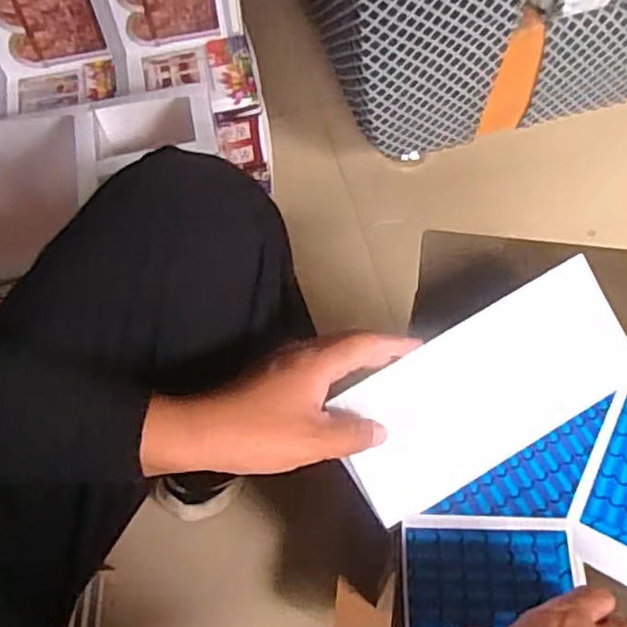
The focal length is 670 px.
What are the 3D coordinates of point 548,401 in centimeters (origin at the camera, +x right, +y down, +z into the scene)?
(16.6, 6.3, 48.3)

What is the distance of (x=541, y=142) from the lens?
1032 millimetres

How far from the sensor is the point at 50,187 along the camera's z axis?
783 mm

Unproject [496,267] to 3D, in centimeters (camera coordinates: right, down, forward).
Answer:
(15.7, -3.9, 58.5)

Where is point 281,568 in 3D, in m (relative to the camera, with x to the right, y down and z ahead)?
(-0.036, 0.289, 0.765)

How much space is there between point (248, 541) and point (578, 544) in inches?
16.57

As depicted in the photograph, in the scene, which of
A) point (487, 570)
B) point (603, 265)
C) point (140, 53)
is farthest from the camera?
point (140, 53)

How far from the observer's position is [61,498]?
44.1 centimetres

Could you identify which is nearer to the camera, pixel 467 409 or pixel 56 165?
pixel 467 409

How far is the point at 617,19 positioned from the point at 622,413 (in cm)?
56.5

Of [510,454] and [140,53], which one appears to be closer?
[510,454]

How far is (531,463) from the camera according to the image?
47.2 cm

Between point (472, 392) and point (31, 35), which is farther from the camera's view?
point (31, 35)

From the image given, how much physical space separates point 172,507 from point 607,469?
0.477m

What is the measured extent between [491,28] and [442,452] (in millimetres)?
541

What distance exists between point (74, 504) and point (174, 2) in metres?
0.573

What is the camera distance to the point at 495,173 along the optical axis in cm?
102.5

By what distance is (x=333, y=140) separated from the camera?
41.73 inches

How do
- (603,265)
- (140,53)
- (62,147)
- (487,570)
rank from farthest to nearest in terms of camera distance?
(140,53)
(62,147)
(603,265)
(487,570)

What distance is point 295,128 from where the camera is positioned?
106.7 centimetres

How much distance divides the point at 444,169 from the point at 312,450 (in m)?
0.738

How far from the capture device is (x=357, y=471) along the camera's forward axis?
454 mm

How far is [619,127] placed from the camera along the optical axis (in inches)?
40.39
